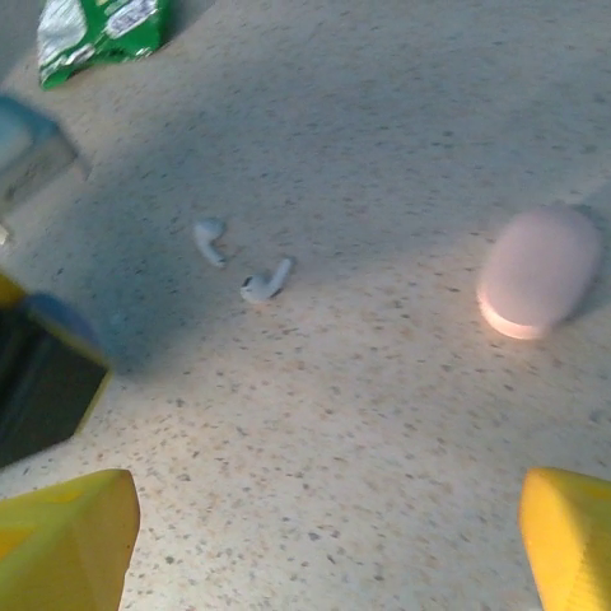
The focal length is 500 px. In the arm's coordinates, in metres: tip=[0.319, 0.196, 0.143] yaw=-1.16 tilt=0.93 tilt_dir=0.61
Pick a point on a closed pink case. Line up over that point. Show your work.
Closed pink case: pixel (537, 270)
Where the gripper would land: (411, 524)
Offset right in the image: about 0.063 m
Offset up in the image: about 0.096 m
Image right, in the arm's axes = (cos(yaw), sin(yaw)) = (cos(-1.16), sin(-1.16)) = (0.399, -0.917)
Image up, in the arm's axes = (-sin(yaw), cos(yaw)) = (0.917, 0.399)
Move = offset right * image right + offset up * image up = 0.063 * (0.399, -0.917) + 0.096 * (0.917, 0.399) = (0.113, -0.019) m
Target = tip + move = (0.319, 0.196) + (0.113, -0.019) = (0.432, 0.177) m
Length of the move = sqrt(0.113^2 + (-0.019)^2) = 0.115 m
Lined up already (within 0.02 m)? 0.115 >= 0.02, so no
